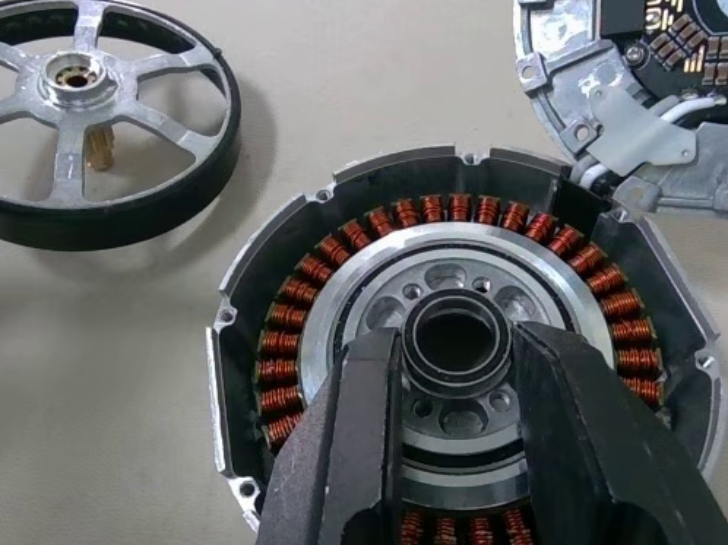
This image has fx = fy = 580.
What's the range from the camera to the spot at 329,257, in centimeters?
Roughly 11.5 cm from the viewpoint.
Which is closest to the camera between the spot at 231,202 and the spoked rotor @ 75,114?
It's the spoked rotor @ 75,114.
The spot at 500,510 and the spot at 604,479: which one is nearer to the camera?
I'd say the spot at 604,479.
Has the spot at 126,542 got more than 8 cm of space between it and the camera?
yes
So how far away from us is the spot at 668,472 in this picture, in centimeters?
6.2 cm from the camera.
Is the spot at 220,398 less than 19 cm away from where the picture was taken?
yes
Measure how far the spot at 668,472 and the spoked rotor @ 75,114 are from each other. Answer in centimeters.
It's about 15.1 cm.
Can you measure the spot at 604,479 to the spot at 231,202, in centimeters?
I get 13.9 cm.
